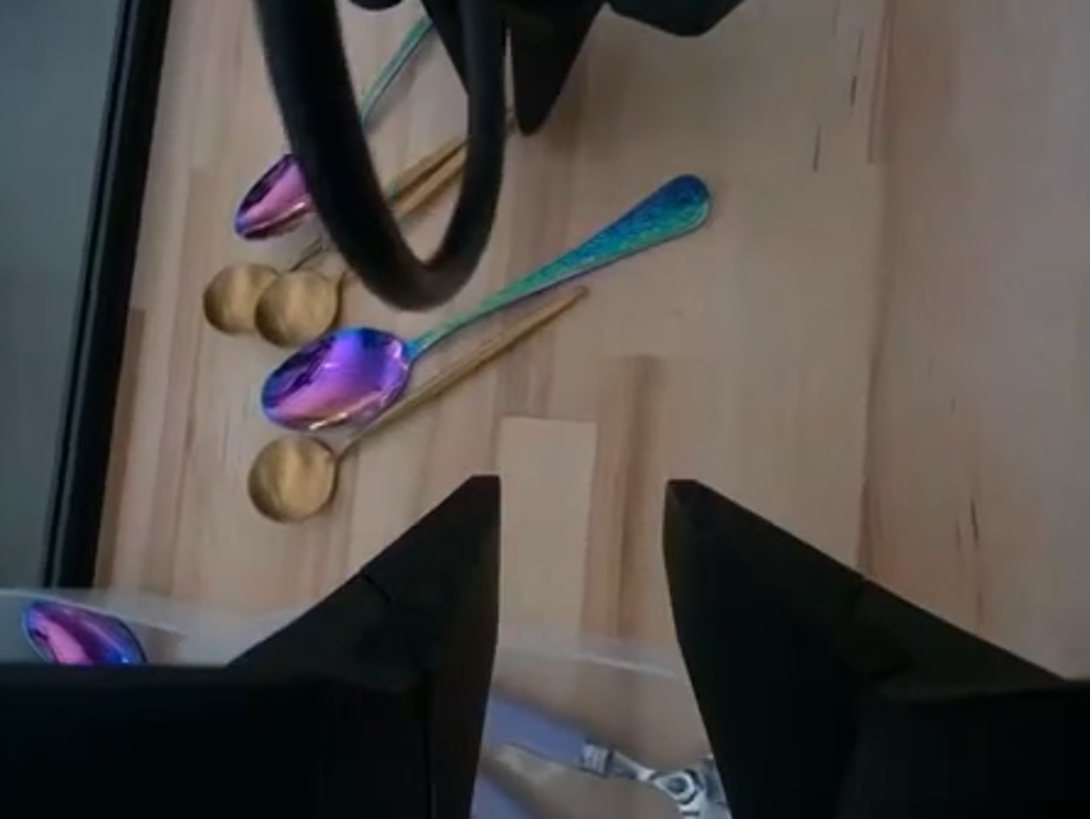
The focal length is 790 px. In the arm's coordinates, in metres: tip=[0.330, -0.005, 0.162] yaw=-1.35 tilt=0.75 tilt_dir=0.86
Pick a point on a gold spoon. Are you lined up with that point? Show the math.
Gold spoon: at (292, 477)
Where the gripper would land if it went straight down: (816, 551)
Offset right in the picture ≈ -0.217 m
Offset up in the picture ≈ 0.034 m
Picture right, in the arm's axes = (cos(yaw), sin(yaw)) = (cos(-1.35), sin(-1.35)) = (0.219, -0.976)
Picture up, in the arm's axes = (-sin(yaw), cos(yaw)) = (0.976, 0.219)
Move = offset right × picture right + offset up × picture up = -0.217 × (0.219, -0.976) + 0.034 × (0.976, 0.219) = (-0.014, 0.219) m
New position = tip + move = (0.330, -0.005) + (-0.014, 0.219) = (0.316, 0.214) m
Distance to move = √((-0.014)² + 0.219²) = 0.219 m
Lined up (within 0.02 m)? 0.219 ≥ 0.02, so no
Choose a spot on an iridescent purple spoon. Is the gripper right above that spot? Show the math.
Iridescent purple spoon: at (336, 382)
Where the gripper would land if it went straight down: (816, 551)
Offset right in the picture ≈ -0.182 m
Offset up in the picture ≈ 0.071 m
Picture right, in the arm's axes = (cos(yaw), sin(yaw)) = (cos(-1.35), sin(-1.35)) = (0.219, -0.976)
Picture up, in the arm's axes = (-sin(yaw), cos(yaw)) = (0.976, 0.219)
Move = offset right × picture right + offset up × picture up = -0.182 × (0.219, -0.976) + 0.071 × (0.976, 0.219) = (0.029, 0.193) m
New position = tip + move = (0.330, -0.005) + (0.029, 0.193) = (0.359, 0.188) m
Distance to move = √(0.029² + 0.193²) = 0.195 m
Lined up (within 0.02 m)? 0.195 ≥ 0.02, so no
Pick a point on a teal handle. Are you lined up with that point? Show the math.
Teal handle: at (668, 216)
Where the gripper would land if it went straight down: (816, 551)
Offset right in the picture ≈ -0.041 m
Offset up in the picture ≈ 0.121 m
Picture right, in the arm's axes = (cos(yaw), sin(yaw)) = (cos(-1.35), sin(-1.35)) = (0.219, -0.976)
Picture up, in the arm's axes = (-sin(yaw), cos(yaw)) = (0.976, 0.219)
Move = offset right × picture right + offset up × picture up = -0.041 × (0.219, -0.976) + 0.121 × (0.976, 0.219) = (0.109, 0.067) m
New position = tip + move = (0.330, -0.005) + (0.109, 0.067) = (0.439, 0.062) m
Distance to move = √(0.109² + 0.067²) = 0.128 m
Lined up (within 0.02 m)? 0.128 ≥ 0.02, so no
